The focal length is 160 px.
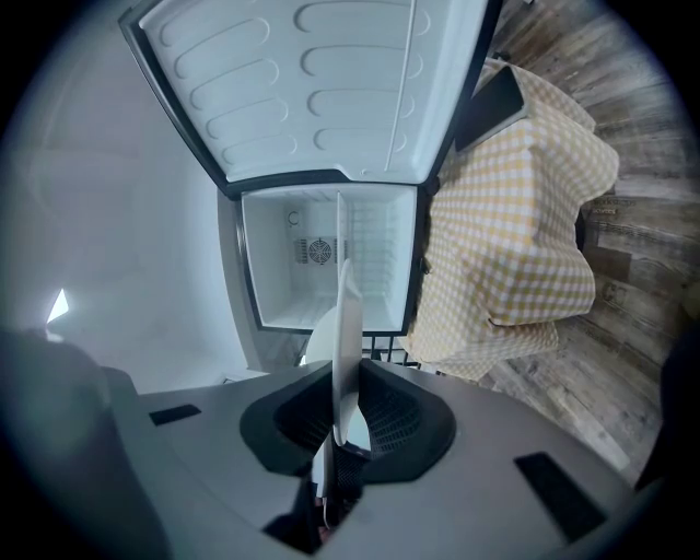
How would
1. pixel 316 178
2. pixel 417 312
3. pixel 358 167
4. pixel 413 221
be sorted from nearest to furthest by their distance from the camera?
1. pixel 358 167
2. pixel 316 178
3. pixel 413 221
4. pixel 417 312

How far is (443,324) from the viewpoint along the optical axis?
29.9 centimetres

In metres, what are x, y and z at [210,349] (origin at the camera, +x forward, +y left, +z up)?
(1.640, 1.761, -0.879)

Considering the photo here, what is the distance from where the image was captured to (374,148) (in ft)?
0.744

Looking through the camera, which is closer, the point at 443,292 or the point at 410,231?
the point at 443,292

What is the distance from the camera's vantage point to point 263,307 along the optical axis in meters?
0.451

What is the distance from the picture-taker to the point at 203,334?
158.3 centimetres

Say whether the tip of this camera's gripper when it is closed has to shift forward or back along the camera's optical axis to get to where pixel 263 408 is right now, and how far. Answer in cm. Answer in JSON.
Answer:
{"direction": "back", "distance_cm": 6.0}

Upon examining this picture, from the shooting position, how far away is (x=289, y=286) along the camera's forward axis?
0.619 m

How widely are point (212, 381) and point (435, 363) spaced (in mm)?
2086

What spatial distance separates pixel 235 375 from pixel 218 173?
196.9 centimetres

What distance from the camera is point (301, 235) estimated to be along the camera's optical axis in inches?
22.24

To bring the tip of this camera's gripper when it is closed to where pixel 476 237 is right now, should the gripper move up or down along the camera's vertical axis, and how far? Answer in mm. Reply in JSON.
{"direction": "up", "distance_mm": 116}

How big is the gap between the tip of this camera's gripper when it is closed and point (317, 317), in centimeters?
40.1

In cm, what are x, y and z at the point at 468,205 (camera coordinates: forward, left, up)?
(21.6, -18.8, 11.9)

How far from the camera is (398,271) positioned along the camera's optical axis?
1.516ft

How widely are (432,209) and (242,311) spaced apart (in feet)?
6.121

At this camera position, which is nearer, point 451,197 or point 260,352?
point 451,197

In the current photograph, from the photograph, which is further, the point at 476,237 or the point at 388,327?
the point at 388,327

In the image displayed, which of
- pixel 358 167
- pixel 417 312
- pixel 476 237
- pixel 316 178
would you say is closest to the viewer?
pixel 476 237

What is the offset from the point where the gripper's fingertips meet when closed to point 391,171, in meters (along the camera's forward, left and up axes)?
(0.126, -0.072, 0.226)

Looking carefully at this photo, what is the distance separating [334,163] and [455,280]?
0.959 ft

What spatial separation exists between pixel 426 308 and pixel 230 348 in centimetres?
207.6

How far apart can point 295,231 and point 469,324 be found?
1.847 feet

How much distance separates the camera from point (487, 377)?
15.79 inches

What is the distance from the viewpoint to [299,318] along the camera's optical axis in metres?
0.482

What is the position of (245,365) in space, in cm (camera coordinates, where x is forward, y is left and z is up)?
(159.7, 119.8, -98.7)
